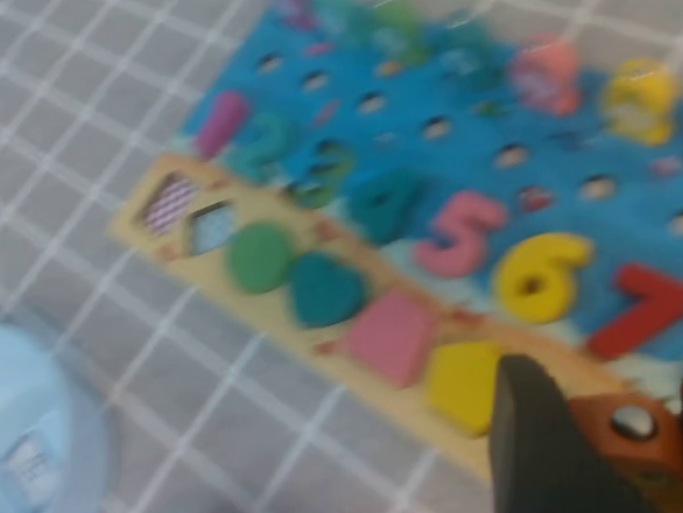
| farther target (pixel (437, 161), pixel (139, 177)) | Pixel (139, 177). |
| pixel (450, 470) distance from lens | 27.2 centimeters. |
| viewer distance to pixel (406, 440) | 28.3 centimeters. |
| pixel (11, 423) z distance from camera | 34.8 centimeters. |
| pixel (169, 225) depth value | 36.6 centimeters. |
